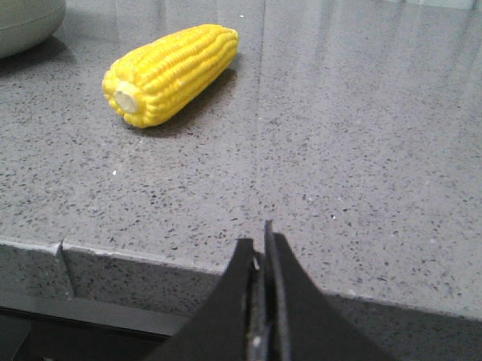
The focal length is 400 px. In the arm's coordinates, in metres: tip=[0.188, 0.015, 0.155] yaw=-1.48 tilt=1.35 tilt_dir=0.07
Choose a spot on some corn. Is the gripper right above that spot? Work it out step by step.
Corn: at (149, 84)
Where the gripper would land: below the picture
Offset right in the picture ≈ -0.069 m
Offset up in the picture ≈ 0.155 m
Picture right, in the arm's axes = (cos(yaw), sin(yaw)) = (cos(-1.48), sin(-1.48)) = (0.091, -0.996)
Picture up, in the arm's axes = (-sin(yaw), cos(yaw)) = (0.996, 0.091)
Move = offset right · picture right + offset up · picture up = -0.069 · (0.091, -0.996) + 0.155 · (0.996, 0.091) = (0.148, 0.083) m
Target = tip + move = (0.188, 0.015) + (0.148, 0.083) = (0.336, 0.098) m
Length of the move = √(0.148² + 0.083²) = 0.170 m
Lined up (within 0.02 m)? 0.170 ≥ 0.02, so no
